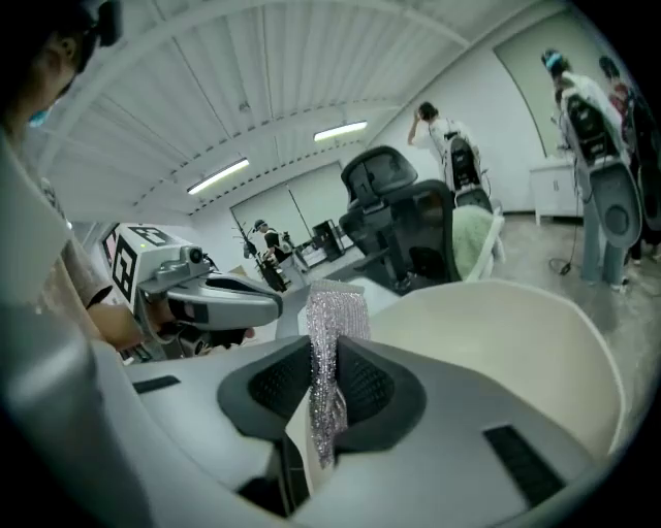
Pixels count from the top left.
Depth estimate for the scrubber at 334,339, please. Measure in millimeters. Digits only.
98
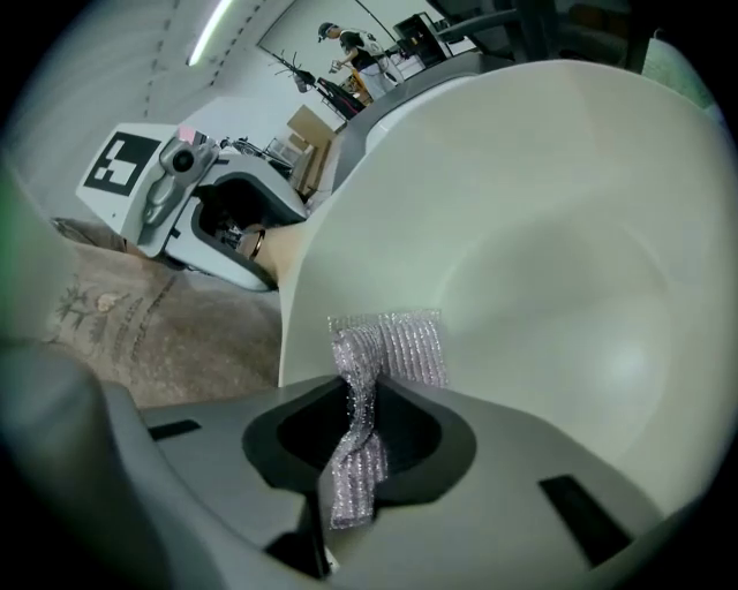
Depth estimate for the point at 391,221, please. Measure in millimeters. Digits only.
115
